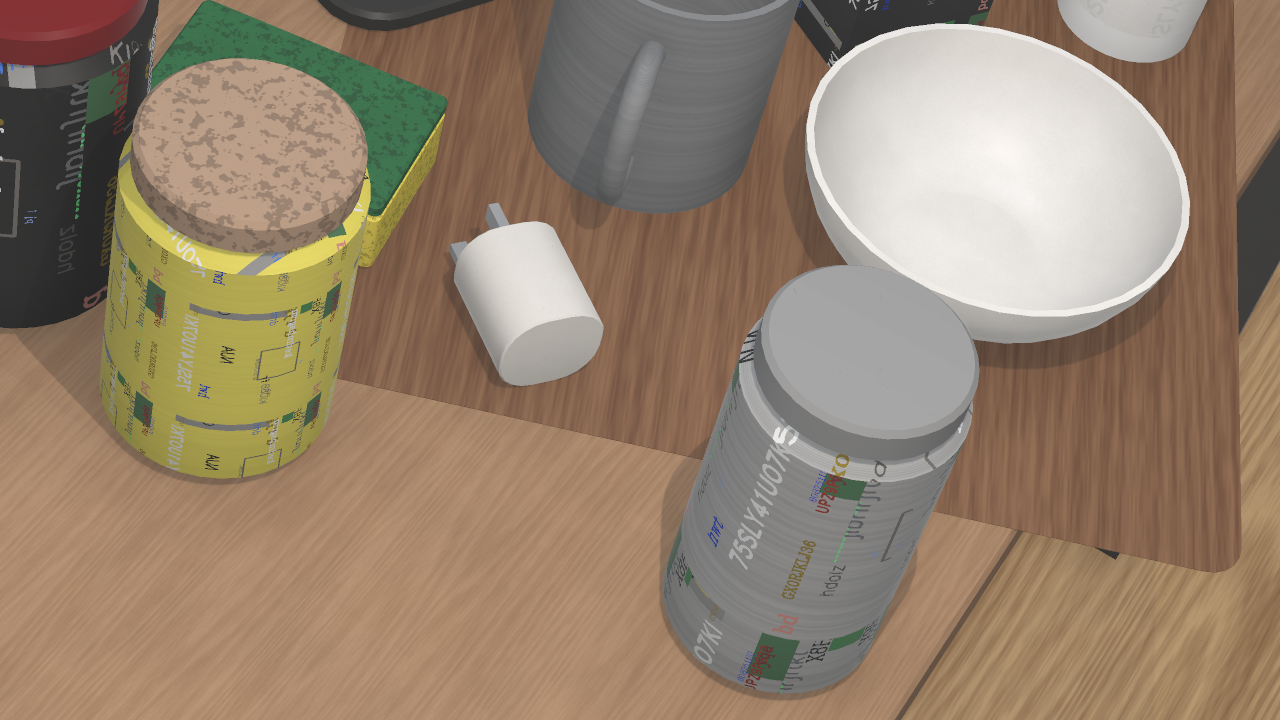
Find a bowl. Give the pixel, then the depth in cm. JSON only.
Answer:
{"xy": [995, 178], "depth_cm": 119.2}

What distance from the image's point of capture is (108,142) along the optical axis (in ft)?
3.263

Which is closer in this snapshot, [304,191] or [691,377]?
[304,191]

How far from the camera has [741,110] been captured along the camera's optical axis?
1.122 meters

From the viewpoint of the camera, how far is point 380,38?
3.878 feet

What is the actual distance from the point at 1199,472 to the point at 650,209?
233mm

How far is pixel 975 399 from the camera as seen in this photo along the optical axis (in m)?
1.122

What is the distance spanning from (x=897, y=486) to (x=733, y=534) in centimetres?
6.5

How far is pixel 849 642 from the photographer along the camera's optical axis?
998 millimetres

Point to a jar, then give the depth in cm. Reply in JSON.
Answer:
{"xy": [819, 477], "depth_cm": 92.2}

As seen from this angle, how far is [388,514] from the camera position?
103.4cm

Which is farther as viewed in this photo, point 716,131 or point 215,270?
point 716,131

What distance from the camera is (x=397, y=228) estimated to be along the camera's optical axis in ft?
3.673

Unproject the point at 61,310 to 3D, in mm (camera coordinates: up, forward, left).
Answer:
(18, 1047, 205)

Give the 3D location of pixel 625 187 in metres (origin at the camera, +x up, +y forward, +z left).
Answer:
(0.065, 1.120, 0.005)

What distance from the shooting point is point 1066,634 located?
6.873 feet

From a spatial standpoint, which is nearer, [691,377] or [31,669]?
[31,669]

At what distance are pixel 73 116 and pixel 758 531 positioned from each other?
0.861ft

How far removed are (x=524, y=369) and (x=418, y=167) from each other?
9.6 cm
